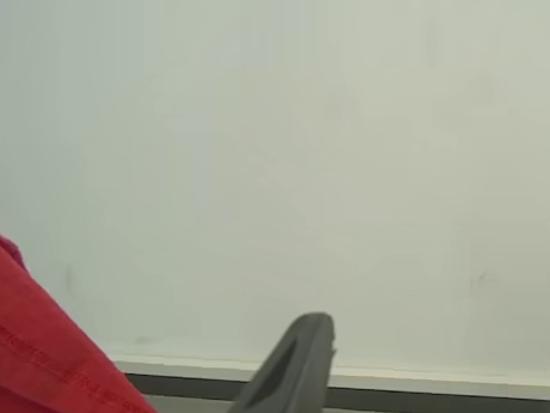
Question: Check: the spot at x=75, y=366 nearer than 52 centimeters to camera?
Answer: Yep

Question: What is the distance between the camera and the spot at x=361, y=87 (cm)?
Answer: ~60.0 centimeters

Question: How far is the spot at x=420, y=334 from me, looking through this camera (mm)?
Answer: ~673 millimeters

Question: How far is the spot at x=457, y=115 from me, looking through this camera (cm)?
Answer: ~56.4 centimeters

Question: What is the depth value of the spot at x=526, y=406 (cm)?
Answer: ~64.4 centimeters

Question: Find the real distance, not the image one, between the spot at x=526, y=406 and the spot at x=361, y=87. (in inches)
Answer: ~16.5 inches

